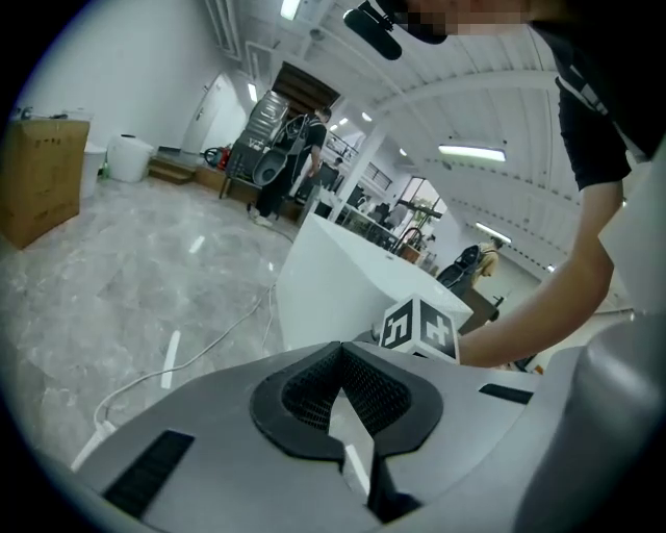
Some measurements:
the bathtub at (333,280)/the point at (472,290) closer to camera: bathtub at (333,280)
camera depth of the point at (221,274) (feet): 2.8
the point at (256,140) vs the point at (284,156) nearer: point at (284,156)
the point at (235,352)/the point at (470,324) closer to camera: point at (235,352)
the point at (395,179) camera distance (feet): 23.5
straight-line distance the point at (470,324) to the bathtub at (333,280) (feet): 6.9
